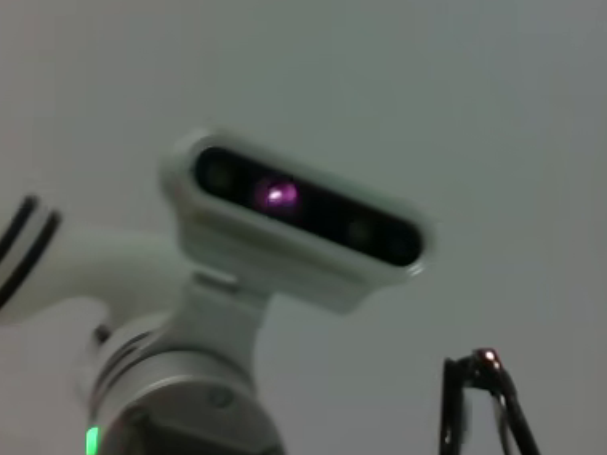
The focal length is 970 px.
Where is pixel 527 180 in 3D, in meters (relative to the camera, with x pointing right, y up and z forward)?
(0.174, 0.037, 0.747)

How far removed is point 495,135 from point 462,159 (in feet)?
0.10

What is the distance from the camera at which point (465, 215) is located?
0.74m

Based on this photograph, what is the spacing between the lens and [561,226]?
75.5cm

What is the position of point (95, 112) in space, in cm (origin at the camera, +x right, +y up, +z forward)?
(-15.0, 8.3, 70.1)

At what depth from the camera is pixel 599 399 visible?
0.78 m

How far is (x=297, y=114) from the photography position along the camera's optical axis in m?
0.72

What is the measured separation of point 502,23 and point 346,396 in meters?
0.31

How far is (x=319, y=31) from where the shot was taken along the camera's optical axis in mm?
713

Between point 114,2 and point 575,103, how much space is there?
13.96 inches

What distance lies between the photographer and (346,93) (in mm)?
721

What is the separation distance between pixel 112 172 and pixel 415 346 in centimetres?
26.5

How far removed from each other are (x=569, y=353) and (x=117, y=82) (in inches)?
16.00

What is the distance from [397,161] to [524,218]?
0.11m

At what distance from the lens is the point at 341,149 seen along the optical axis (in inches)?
28.55

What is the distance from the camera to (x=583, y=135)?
749 millimetres

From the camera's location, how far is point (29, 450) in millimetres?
737

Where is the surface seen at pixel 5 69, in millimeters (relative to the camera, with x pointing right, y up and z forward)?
(-210, 112, 692)
